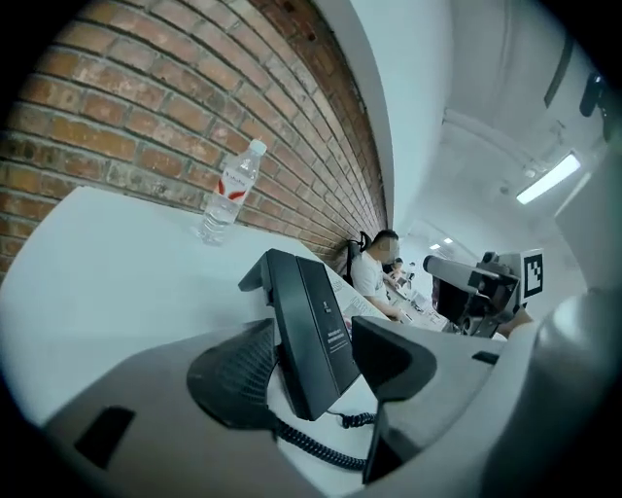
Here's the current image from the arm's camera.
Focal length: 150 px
Input: Say the depth of the surface at column 339, row 314. Give it in mm. Digits only.
Output: 214
Input: Give me the range from the camera to the surface at column 366, row 287. Give it in mm. Digits only.
Output: 963
Input: When you look at this picture and think about how far things are from the camera, which would you say is nearer, the surface at column 382, row 247 or the surface at column 225, row 187?
Output: surface at column 225, row 187
Input: Distance of the surface at column 374, row 135 from the lens in mm? Digits only.
Output: 610
Input: Between the surface at column 241, row 183 and the surface at column 329, row 160, what's closest to the camera?
Output: surface at column 241, row 183
